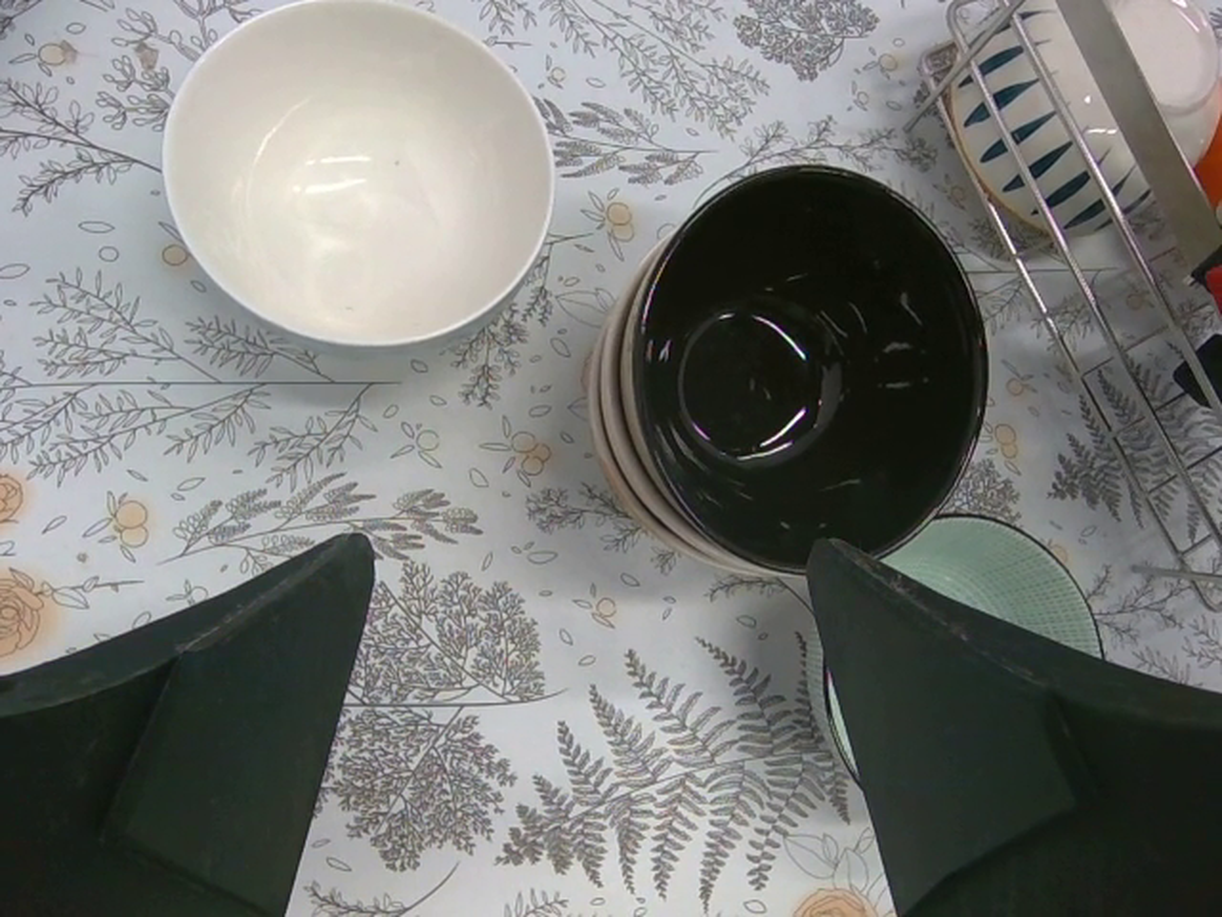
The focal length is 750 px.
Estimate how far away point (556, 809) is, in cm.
27.7
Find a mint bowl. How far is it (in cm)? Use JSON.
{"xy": [1012, 583], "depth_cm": 28.1}
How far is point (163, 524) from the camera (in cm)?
26.4
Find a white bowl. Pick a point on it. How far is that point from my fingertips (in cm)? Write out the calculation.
Where the fingertips would meet: at (589, 556), depth ~ 14.9 cm
White bowl: at (358, 170), depth ~ 27.4 cm
Forward = object depth - fingertip depth = 27.4 - 14.9 = 12.5 cm
Right of the fingertips ~ -8.6 cm
Down from the fingertips ~ -12.6 cm
Distance = sqrt(forward**2 + right**2 + down**2) = sqrt(12.5**2 + (-8.6)**2 + (-12.6)**2) = 19.7 cm
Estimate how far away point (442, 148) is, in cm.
27.2
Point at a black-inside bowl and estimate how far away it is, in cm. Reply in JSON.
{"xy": [806, 365], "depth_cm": 25.2}
